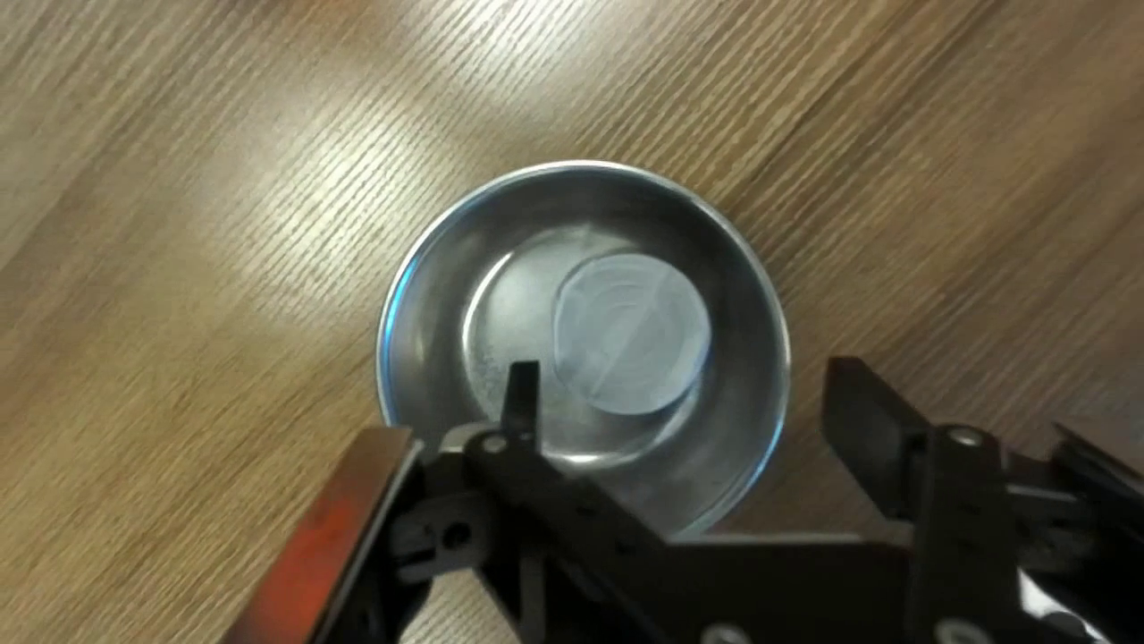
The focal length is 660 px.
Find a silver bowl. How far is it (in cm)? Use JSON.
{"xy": [429, 357], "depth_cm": 21.7}
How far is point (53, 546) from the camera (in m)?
0.256
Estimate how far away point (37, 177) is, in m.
0.239
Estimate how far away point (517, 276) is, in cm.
23.1
